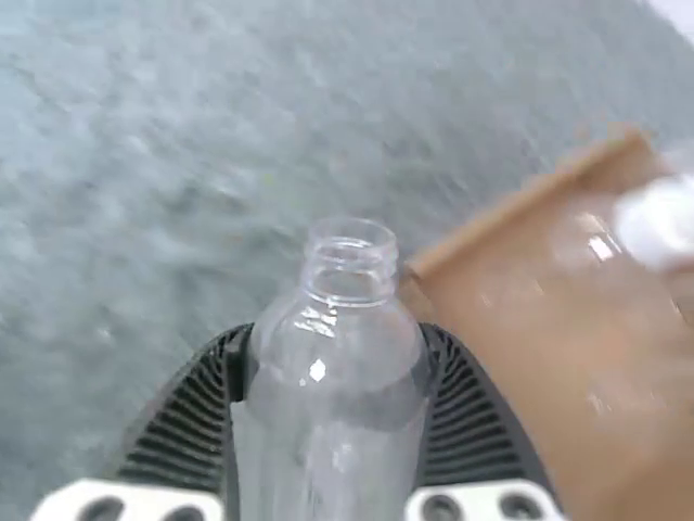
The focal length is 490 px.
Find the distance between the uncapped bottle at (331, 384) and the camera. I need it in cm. 12.2 centimeters.
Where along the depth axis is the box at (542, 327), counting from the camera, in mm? 252 millimeters.
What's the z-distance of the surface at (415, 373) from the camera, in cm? 12.5 centimeters.
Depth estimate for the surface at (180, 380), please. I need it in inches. 4.0 inches.
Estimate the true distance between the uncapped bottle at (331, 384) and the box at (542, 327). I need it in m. 0.165 meters.
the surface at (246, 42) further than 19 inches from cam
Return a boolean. False
